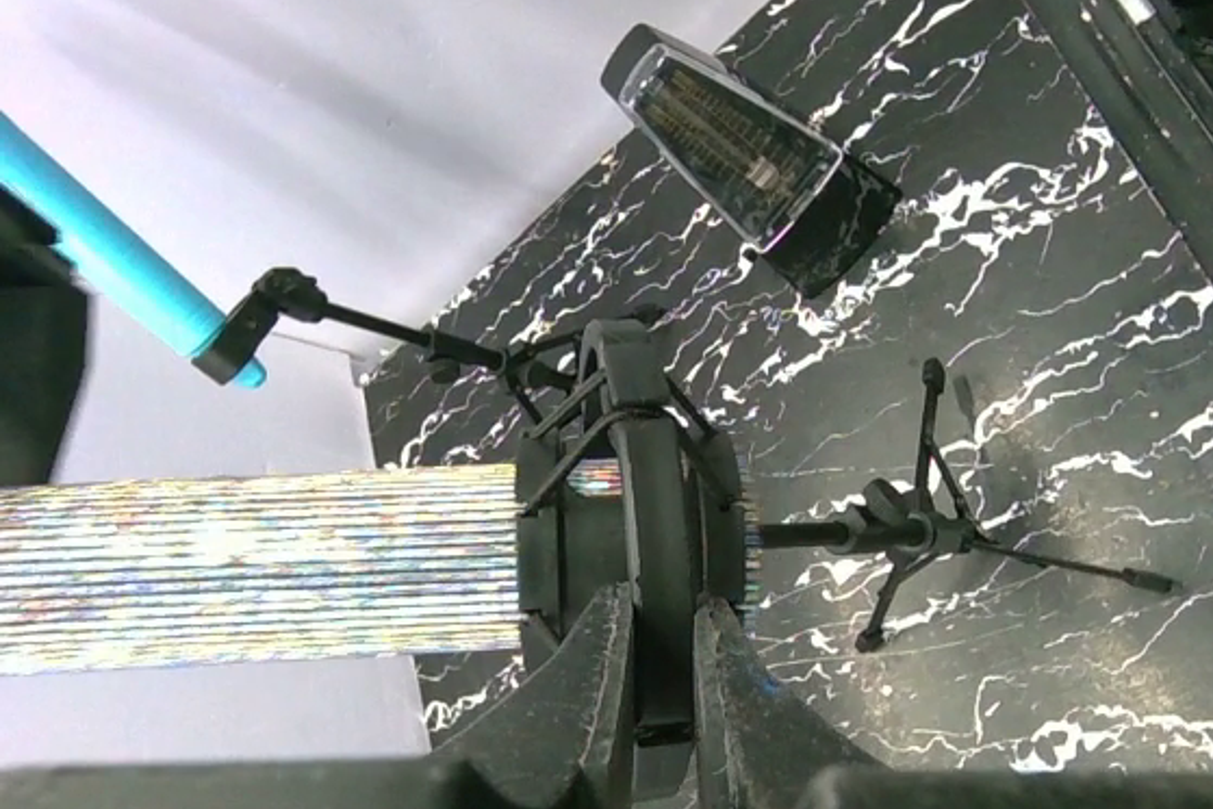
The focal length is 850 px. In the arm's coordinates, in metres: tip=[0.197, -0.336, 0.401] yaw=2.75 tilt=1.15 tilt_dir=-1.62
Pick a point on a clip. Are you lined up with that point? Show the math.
Clip: pixel (632, 471)
Going straight down, the gripper lands at: (1109, 639)
Error right in the image ≈ 0.003 m
Error up in the image ≈ 0.023 m
Image right, in the arm's axes = (cos(yaw), sin(yaw)) = (cos(2.75), sin(2.75)) = (-0.924, 0.382)
Image up, in the arm's axes = (-sin(yaw), cos(yaw)) = (-0.382, -0.924)
Move = error right * image right + error up * image up = 0.003 * (-0.924, 0.382) + 0.023 * (-0.382, -0.924) = (-0.012, -0.020) m
Target = tip + move = (0.197, -0.336) + (-0.012, -0.020) = (0.185, -0.356) m
Distance to move = sqrt((-0.012)^2 + (-0.020)^2) = 0.023 m
Lined up (within 0.02 m)? 0.023 >= 0.02, so no
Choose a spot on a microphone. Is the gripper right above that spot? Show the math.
Microphone: pixel (749, 157)
Going straight down, the gripper lands at: (1109, 639)
Error right in the image ≈ -0.149 m
Error up in the image ≈ 0.278 m
Image right, in the arm's axes = (cos(yaw), sin(yaw)) = (cos(2.75), sin(2.75)) = (-0.924, 0.382)
Image up, in the arm's axes = (-sin(yaw), cos(yaw)) = (-0.382, -0.924)
Move = error right * image right + error up * image up = -0.149 * (-0.924, 0.382) + 0.278 * (-0.382, -0.924) = (0.031, -0.314) m
Target = tip + move = (0.197, -0.336) + (0.031, -0.314) = (0.228, -0.650) m
Distance to move = sqrt(0.031^2 + (-0.314)^2) = 0.316 m
Lined up (within 0.02 m)? 0.316 >= 0.02, so no
